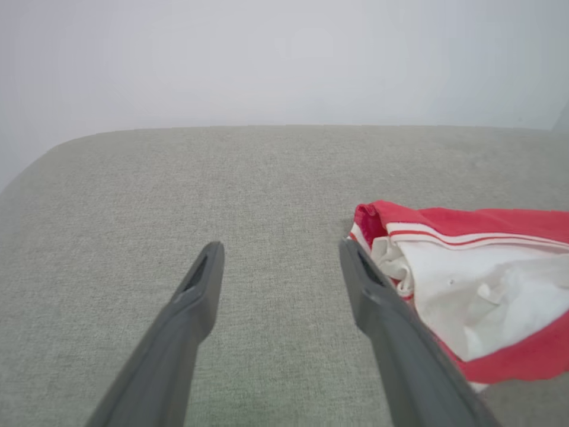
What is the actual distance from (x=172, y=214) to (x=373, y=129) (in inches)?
12.08

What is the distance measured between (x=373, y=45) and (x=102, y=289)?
1.868ft

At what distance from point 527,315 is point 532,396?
0.06 m

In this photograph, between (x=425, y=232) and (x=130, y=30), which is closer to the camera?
(x=425, y=232)

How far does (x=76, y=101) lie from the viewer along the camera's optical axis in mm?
526

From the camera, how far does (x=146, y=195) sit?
11.78 inches

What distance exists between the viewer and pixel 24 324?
19.8 cm

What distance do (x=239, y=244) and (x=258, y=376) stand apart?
0.337ft

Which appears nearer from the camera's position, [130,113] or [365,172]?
[365,172]

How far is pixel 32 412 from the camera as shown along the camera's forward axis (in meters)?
0.16

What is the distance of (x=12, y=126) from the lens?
54.0 cm

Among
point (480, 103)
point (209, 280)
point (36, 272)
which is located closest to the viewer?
point (209, 280)

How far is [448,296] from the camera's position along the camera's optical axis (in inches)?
6.63

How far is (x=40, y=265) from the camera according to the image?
9.32 inches

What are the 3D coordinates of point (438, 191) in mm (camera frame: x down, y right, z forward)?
(-23, 156, 297)

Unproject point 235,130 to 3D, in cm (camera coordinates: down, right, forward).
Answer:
(-12.2, -7.4, 42.6)

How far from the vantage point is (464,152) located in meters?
0.36

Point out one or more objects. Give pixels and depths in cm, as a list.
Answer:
- garment (499,285): 16.7 cm
